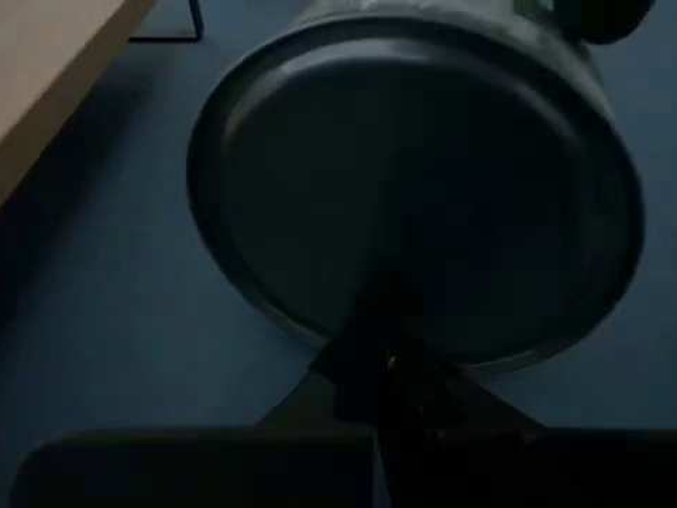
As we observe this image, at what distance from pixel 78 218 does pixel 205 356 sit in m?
0.077

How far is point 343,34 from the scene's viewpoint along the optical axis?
0.073 metres

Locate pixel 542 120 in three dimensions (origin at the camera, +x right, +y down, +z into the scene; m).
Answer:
(0.032, -0.021, 0.072)

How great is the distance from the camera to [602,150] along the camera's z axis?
2.88 inches

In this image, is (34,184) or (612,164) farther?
(34,184)

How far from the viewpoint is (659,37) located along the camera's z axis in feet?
0.844

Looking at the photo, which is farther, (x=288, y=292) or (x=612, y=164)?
(x=288, y=292)

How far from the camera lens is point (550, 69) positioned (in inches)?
2.74

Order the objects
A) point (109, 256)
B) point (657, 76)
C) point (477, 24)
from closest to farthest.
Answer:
point (477, 24), point (109, 256), point (657, 76)

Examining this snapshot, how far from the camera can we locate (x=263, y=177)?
89 mm

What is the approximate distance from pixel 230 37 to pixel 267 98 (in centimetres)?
20.2

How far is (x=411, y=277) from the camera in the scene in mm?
94

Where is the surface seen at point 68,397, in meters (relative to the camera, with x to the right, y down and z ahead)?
(-0.069, 0.037, 0.116)

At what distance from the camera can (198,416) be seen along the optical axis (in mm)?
113

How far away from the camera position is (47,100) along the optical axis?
0.132 meters

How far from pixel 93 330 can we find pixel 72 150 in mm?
94

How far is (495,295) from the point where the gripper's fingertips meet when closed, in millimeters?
31

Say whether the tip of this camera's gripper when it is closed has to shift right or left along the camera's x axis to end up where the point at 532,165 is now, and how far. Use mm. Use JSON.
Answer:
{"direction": "right", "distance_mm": 23}

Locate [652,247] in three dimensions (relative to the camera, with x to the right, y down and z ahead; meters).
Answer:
(0.105, -0.002, 0.151)

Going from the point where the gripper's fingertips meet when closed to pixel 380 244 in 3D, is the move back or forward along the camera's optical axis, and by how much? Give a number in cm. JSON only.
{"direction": "back", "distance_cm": 1.8}

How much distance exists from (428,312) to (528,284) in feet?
0.068

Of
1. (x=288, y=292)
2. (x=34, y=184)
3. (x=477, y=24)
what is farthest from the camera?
(x=34, y=184)

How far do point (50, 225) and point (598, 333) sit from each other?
0.179 m

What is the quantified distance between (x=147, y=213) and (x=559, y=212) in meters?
0.133

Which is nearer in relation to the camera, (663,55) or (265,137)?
(265,137)

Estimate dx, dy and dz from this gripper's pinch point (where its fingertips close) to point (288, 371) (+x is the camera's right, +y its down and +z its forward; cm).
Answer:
(-2.3, 1.1, 1.1)

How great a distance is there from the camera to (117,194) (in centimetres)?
16.7
